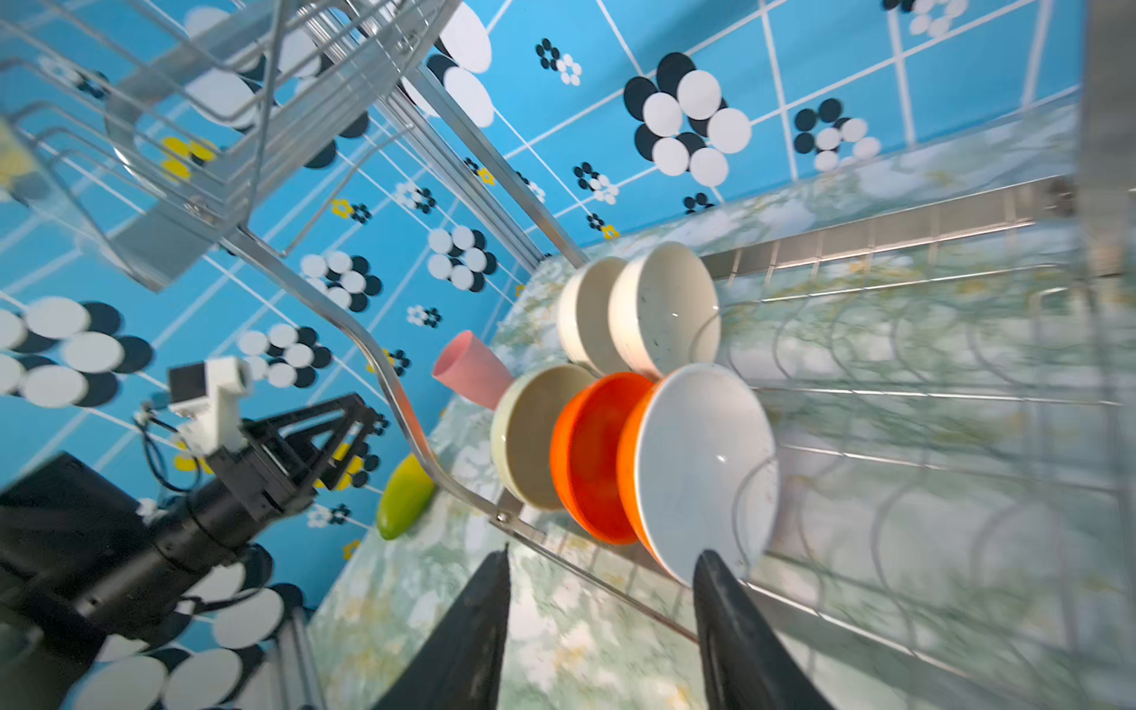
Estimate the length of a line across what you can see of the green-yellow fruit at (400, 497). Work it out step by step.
Real size ~ 6.1 cm
Opposite edges: (385, 490), (425, 509)
Apparent size = sqrt((425 - 385)**2 + (509 - 490)**2) = 44 px
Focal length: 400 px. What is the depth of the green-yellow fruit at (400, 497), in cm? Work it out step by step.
Distance from the camera = focal length * real size / apparent size = 400 * 6.1 / 44 = 55.5 cm
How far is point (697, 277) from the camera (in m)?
0.36
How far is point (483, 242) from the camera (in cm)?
87.6
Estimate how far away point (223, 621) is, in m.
0.60
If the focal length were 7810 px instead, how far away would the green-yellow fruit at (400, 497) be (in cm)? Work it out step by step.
Distance from the camera = focal length * real size / apparent size = 7810 * 6.1 / 44 = 1082.8 cm
